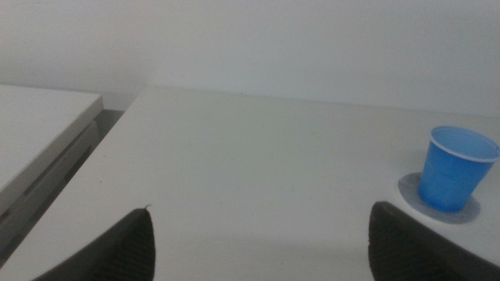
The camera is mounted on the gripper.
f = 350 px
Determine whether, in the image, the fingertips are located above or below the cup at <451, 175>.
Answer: In the image, the fingertips are below the cup at <451, 175>.
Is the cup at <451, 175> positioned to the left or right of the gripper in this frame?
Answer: Right, as far as I can tell.
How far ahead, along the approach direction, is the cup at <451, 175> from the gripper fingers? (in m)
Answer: Roughly 0.218 meters.
